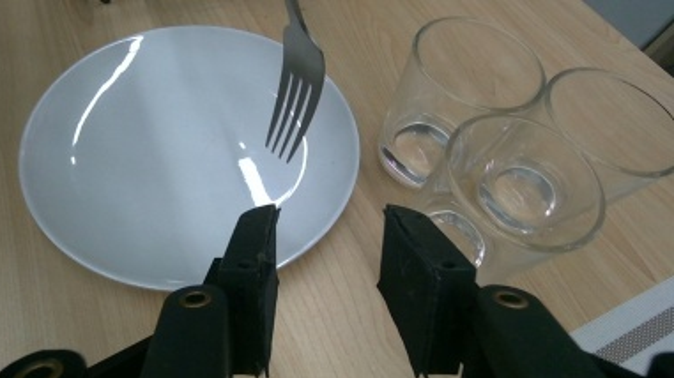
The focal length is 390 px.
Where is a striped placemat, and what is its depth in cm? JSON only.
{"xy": [628, 334], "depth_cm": 22.9}
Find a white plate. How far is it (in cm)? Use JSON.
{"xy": [149, 163], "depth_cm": 24.6}
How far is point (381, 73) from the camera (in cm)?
31.7
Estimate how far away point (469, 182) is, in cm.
25.6
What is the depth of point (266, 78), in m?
0.28
